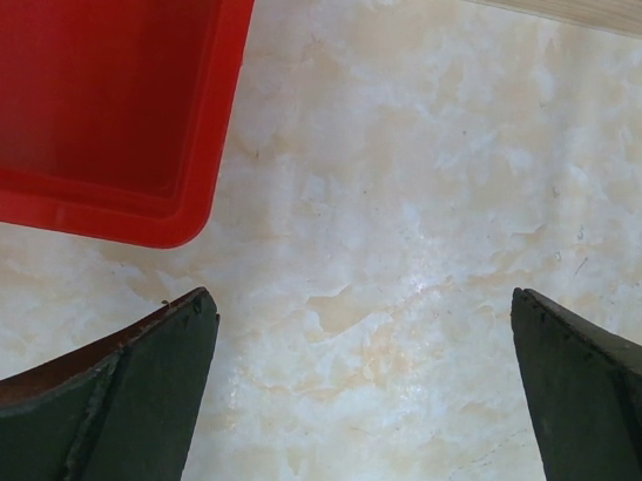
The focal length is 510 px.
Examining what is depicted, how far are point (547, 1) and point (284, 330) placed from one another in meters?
0.27

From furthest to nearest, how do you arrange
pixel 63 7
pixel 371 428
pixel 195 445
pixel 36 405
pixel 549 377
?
pixel 371 428 → pixel 195 445 → pixel 63 7 → pixel 549 377 → pixel 36 405

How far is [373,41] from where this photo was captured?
31.4 cm

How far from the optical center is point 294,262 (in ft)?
1.04

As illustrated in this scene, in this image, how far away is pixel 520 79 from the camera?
0.34 meters

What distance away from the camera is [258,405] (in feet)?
1.05

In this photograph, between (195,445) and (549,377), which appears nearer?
(549,377)

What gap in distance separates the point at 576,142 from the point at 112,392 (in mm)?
353

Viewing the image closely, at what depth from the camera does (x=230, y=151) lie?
30.4 cm

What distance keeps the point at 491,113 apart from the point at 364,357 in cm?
18.4

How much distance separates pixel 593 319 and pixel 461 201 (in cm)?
14.3

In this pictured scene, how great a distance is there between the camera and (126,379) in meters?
0.10

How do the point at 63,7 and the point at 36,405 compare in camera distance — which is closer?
the point at 36,405

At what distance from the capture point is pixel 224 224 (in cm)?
30.7

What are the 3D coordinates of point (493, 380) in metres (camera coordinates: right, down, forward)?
(0.123, 0.100, 0.352)

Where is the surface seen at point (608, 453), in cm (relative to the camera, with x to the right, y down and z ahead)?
(5.2, 3.9, 8.8)

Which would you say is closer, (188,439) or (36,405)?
(36,405)

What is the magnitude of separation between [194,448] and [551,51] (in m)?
0.35

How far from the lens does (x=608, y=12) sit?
31.4 cm

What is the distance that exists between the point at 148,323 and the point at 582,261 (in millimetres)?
335

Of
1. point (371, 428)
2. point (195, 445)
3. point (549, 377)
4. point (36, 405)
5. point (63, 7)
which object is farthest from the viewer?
point (371, 428)

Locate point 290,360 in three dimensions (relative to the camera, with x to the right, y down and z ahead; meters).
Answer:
(-0.019, 0.076, 0.322)

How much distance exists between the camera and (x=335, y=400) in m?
0.33
